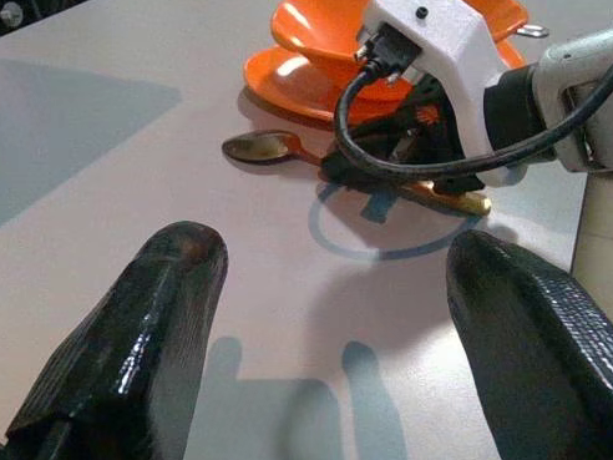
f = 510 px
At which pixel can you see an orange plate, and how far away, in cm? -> (288, 77), 40.2 cm
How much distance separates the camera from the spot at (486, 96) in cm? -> 22.7 cm
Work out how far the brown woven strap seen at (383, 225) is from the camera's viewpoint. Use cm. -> No brown woven strap in view, so I can't say.
